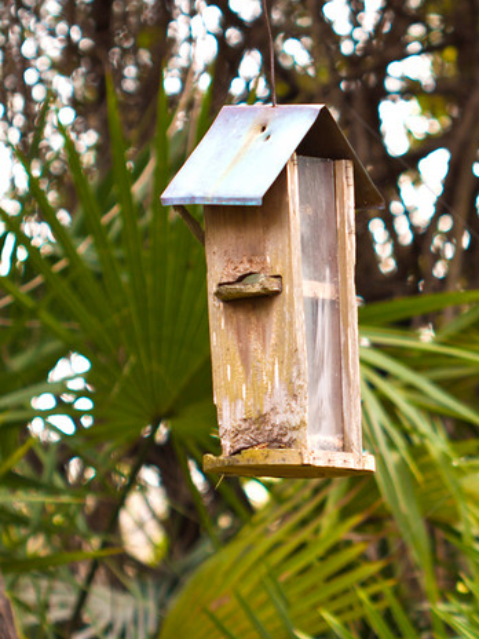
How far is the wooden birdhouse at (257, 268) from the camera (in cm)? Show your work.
Edge pixels: (273, 104), (273, 477)
Physical span ≈ 28.2 cm
Span in the image = 477 - 104 = 373 px
Focal length ≈ 7180 px
Distance = focal length · physical span / span in the image = 7180 · 28.2 / 373 = 542.8 cm
